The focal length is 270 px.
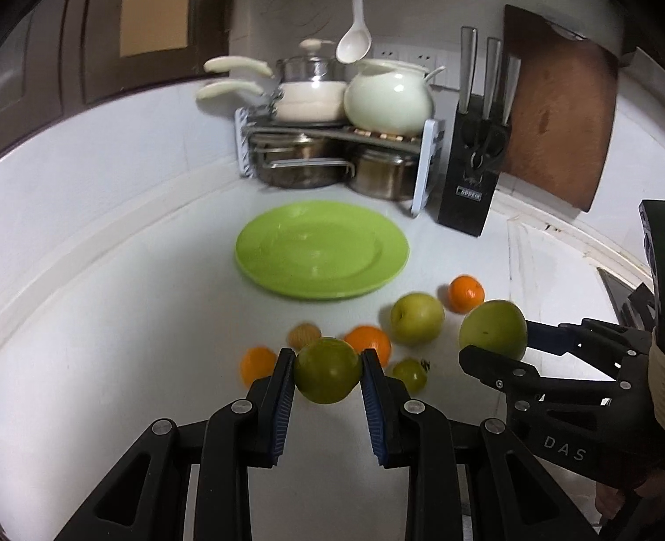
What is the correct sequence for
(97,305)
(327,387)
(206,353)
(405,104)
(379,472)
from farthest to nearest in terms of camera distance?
(405,104) → (97,305) → (206,353) → (379,472) → (327,387)

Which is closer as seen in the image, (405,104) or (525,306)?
(525,306)

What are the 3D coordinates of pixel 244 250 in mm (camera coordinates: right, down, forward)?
(-108, -26, 321)

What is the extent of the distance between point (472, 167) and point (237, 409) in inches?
16.91

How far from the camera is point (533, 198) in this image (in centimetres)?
46.4

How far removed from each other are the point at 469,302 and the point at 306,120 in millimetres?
415

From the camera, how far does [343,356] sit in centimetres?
10.5

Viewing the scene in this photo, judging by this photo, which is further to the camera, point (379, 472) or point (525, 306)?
point (525, 306)

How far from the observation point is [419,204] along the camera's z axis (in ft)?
1.345

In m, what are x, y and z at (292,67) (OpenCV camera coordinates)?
(-0.073, -0.389, 0.406)

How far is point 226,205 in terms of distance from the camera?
18.34 inches

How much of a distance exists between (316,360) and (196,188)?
1.672 ft

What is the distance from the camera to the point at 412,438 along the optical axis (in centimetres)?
6.3

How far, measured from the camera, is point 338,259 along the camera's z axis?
33.4cm

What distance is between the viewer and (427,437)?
58 millimetres

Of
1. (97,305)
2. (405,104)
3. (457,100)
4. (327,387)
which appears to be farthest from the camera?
(457,100)

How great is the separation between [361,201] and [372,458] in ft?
1.374

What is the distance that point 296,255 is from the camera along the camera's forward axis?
0.336 m

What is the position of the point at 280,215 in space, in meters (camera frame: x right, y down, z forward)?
(-0.078, -0.083, 0.397)

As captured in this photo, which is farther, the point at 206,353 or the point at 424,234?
the point at 424,234

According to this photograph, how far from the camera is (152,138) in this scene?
36.5cm

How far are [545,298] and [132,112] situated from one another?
27.88 inches

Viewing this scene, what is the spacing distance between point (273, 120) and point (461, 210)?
0.400 metres
